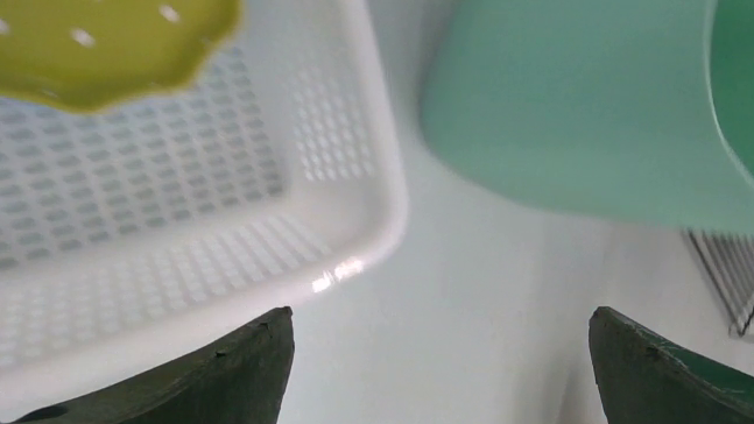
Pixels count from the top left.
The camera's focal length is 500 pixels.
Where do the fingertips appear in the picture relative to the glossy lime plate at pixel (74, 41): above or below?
Below
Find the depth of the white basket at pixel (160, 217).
Around 0.323 metres
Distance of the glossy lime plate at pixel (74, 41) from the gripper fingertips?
Around 0.267 metres
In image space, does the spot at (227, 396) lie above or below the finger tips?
Below
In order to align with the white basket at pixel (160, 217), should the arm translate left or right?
Left
